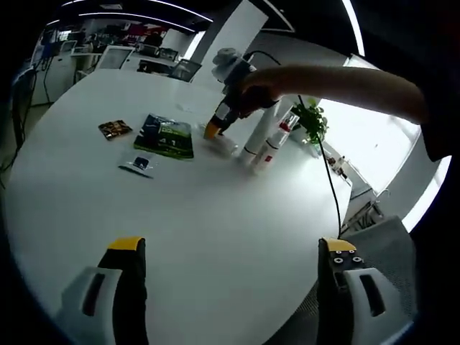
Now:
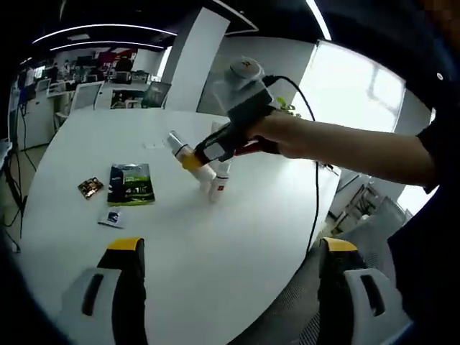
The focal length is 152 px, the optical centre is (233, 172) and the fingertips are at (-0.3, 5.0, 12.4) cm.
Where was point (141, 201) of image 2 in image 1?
[177, 154]
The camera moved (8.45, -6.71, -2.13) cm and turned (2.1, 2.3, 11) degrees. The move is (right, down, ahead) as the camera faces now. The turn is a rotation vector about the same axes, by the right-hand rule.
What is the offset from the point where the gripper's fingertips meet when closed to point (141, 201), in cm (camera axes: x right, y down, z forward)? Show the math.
Same point in image 1: (177, 154)
Lens distortion: too large to triangulate
Estimated depth: about 29.0 cm
Right of the camera: about -20.2 cm
Down from the camera: about 6.5 cm
From the fingertips = (right, down, depth) - fingertips = (-20.2, 6.5, 29.0) - (-0.3, 5.0, 12.4) = (-19.9, 1.5, 16.6) cm
Between the fingers? no
